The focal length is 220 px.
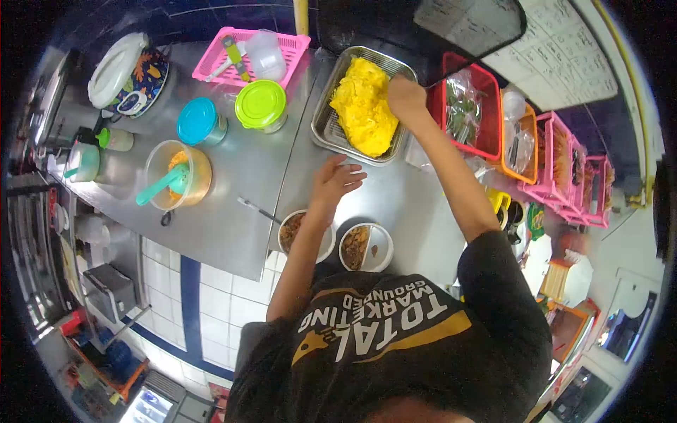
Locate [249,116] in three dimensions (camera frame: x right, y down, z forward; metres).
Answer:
(-0.191, -0.199, 0.405)

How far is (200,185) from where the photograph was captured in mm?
464

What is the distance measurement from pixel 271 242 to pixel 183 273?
4.429ft

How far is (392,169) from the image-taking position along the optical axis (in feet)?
1.917

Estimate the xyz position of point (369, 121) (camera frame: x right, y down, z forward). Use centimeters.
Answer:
(6.9, -20.5, 47.4)

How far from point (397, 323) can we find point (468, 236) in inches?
7.26

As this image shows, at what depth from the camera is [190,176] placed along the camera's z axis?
38.4cm

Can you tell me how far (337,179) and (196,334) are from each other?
76.72 inches

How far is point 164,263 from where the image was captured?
1273mm

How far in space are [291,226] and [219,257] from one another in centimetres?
26.3

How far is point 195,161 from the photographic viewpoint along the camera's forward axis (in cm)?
45.6

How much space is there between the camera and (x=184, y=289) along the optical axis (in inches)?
52.39

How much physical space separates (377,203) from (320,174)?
23.9 cm

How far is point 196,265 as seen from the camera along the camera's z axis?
1325mm

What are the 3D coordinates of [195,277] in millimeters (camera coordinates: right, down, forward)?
(-1089, 512, 1329)

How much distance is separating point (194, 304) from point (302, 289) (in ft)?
5.296

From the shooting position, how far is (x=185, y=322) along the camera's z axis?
1376mm

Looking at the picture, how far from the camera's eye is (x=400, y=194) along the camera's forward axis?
587mm
